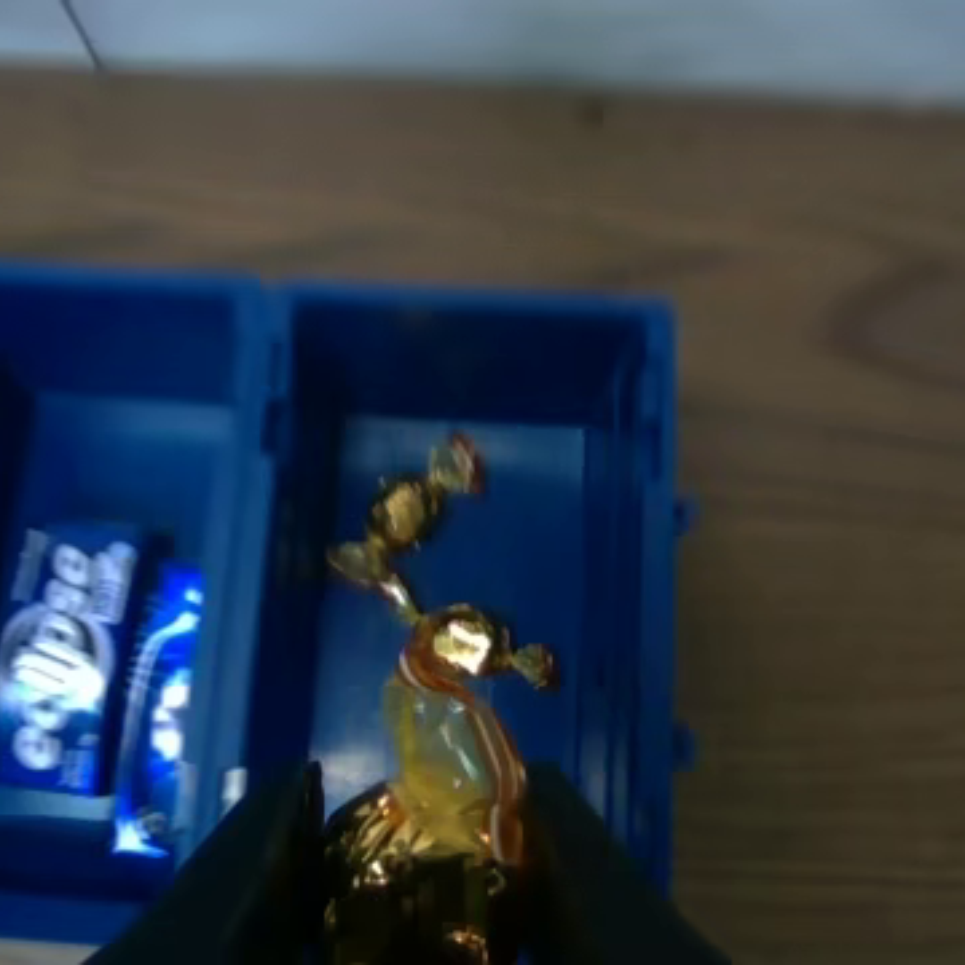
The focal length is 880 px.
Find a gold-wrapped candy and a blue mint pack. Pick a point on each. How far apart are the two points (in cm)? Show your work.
Gold-wrapped candy: at (406, 510), depth ~ 27.5 cm
Blue mint pack: at (65, 615), depth ~ 25.3 cm
Offset across the image ~ 10.2 cm
Depth offset = 27.5 - 25.3 = 2.2 cm
Total distance = sqrt(offset across the image**2 + depth offset**2) = sqrt(10.2**2 + 2.2**2) = 10.4 cm
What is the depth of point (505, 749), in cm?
8.7
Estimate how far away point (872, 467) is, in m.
0.289
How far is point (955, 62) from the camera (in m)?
0.293
